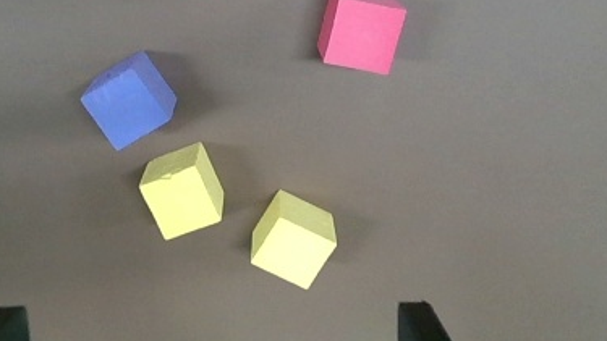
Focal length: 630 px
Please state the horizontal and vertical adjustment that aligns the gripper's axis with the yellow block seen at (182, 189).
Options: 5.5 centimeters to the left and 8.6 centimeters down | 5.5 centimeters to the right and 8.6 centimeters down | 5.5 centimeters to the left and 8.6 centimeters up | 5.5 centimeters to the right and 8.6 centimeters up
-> 5.5 centimeters to the left and 8.6 centimeters down
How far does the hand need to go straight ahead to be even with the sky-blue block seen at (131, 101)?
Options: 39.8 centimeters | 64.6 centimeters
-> 39.8 centimeters
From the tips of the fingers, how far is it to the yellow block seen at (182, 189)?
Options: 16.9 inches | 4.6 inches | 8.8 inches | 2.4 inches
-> 16.9 inches
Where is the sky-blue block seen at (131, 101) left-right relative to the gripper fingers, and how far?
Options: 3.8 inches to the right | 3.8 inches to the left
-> 3.8 inches to the left
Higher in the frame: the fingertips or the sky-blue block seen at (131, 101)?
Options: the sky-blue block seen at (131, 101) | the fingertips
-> the sky-blue block seen at (131, 101)
